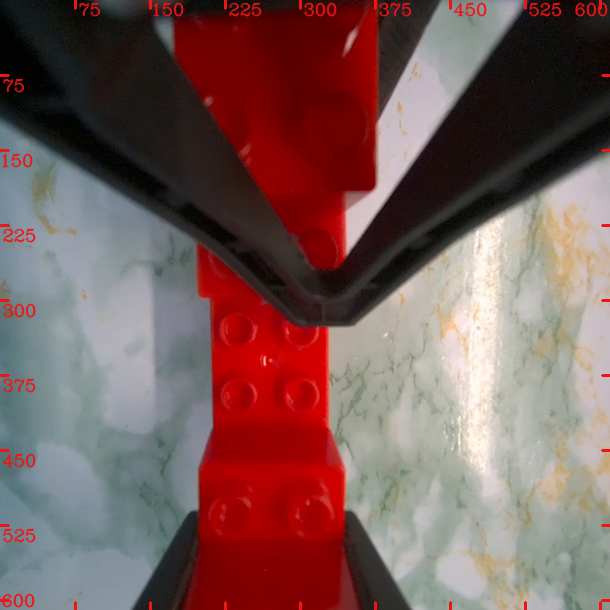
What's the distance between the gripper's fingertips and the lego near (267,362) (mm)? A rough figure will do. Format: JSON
{"estimate_mm": 41}

